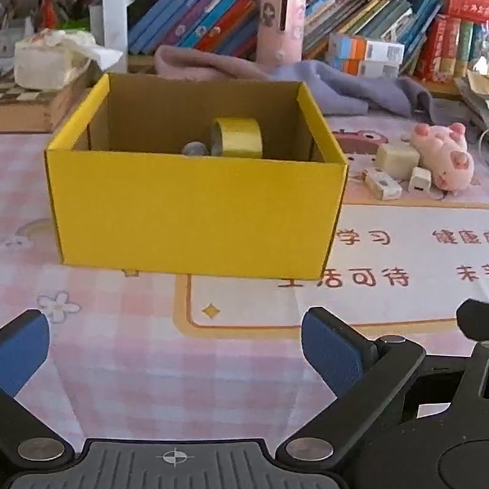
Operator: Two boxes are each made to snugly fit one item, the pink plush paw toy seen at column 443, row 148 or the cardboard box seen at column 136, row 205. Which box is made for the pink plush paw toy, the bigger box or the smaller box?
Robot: the smaller box
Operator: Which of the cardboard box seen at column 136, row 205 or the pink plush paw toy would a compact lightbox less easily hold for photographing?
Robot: the cardboard box
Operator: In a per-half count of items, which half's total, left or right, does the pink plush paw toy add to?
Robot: right
